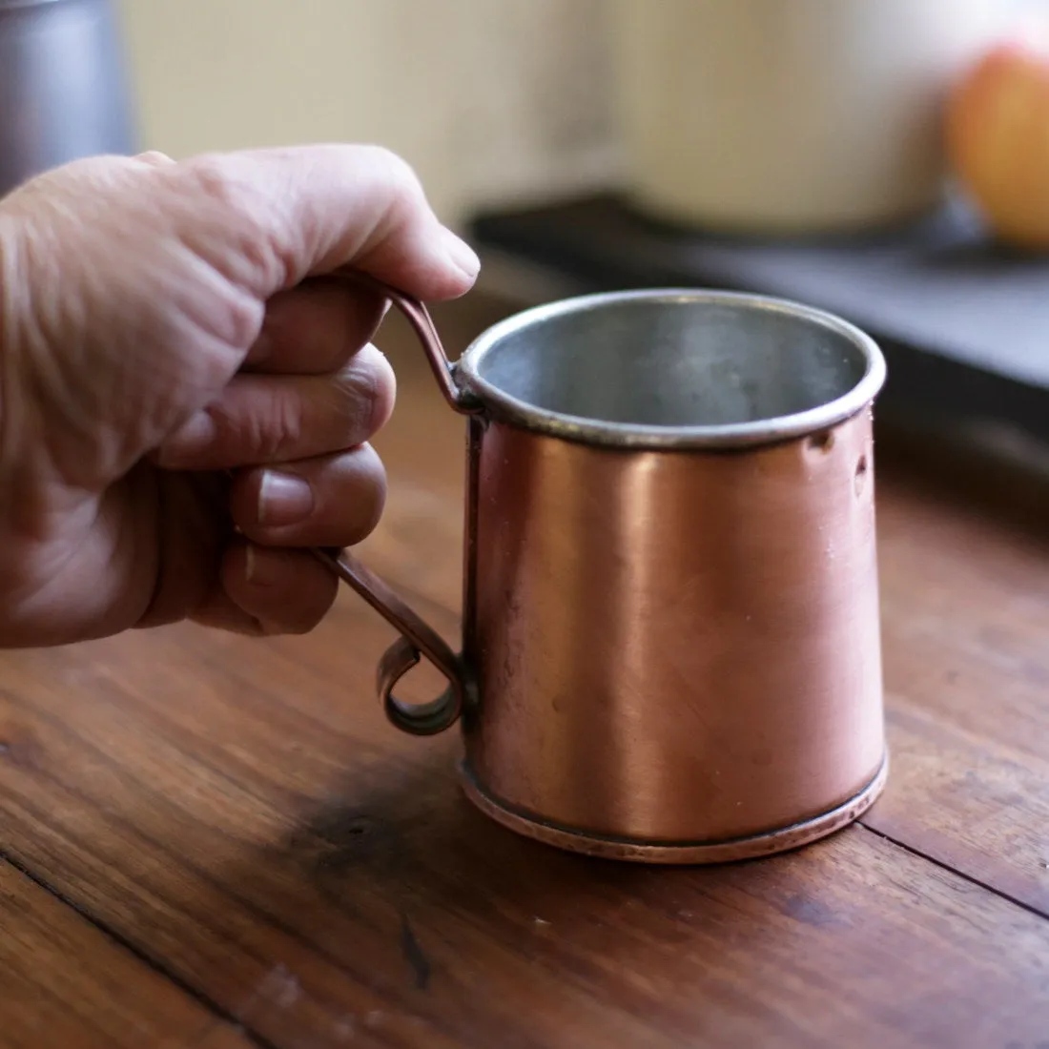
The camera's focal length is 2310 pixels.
Query: I'd like the distance from the camera to the curved metal handle at (381, 594).
Result: 43.0 centimetres
Query: camera to the spot at (530, 622) distance pls
Result: 42.4 centimetres
Query: If I'm looking through this camera, how far away is the copper measuring cup at (660, 577)?
Result: 41.0 centimetres
Query: Tell me the distance from the viewpoint to the cup base rim at (677, 848).
Result: 42.6 centimetres
Query: The curved metal handle at (381, 594) to the cup base rim at (677, 848), how far?
Result: 7.2 centimetres
Query: Determine whether the cup rim at (670, 432) is located at a distance greater than 70 centimetres from the camera.
Result: Nope
